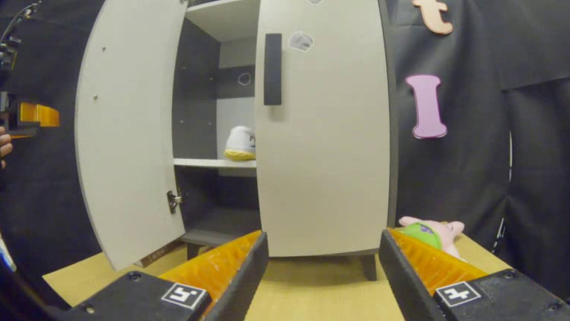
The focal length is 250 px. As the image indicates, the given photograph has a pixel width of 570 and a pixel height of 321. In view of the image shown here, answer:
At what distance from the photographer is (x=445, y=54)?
0.770 metres

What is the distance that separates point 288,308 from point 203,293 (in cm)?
42.5

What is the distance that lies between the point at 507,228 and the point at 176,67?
155.2 cm

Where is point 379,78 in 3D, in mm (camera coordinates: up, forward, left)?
(174, 400, -176)

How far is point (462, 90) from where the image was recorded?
77.9 cm

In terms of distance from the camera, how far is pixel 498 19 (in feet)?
1.844

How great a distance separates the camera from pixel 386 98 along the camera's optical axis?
40.6 centimetres

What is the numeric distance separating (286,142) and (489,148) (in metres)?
0.961

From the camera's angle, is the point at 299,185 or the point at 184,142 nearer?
the point at 299,185

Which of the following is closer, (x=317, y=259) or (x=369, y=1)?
(x=369, y=1)

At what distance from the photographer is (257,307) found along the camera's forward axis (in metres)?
0.397

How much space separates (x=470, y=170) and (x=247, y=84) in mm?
997

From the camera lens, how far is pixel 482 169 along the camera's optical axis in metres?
0.797

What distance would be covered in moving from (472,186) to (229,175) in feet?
3.321

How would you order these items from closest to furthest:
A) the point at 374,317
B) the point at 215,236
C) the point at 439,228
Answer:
1. the point at 374,317
2. the point at 215,236
3. the point at 439,228

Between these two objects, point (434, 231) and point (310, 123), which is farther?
point (434, 231)

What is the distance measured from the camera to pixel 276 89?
1.316 ft

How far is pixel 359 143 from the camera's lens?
1.388ft

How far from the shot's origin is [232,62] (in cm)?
73.8

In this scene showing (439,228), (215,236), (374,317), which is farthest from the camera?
(439,228)

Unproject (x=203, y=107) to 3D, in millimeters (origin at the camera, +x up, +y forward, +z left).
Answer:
(175, 681, 251)

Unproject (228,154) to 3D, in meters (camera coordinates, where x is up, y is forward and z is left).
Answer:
(0.013, 0.484, 0.118)

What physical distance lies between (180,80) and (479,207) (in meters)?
1.304
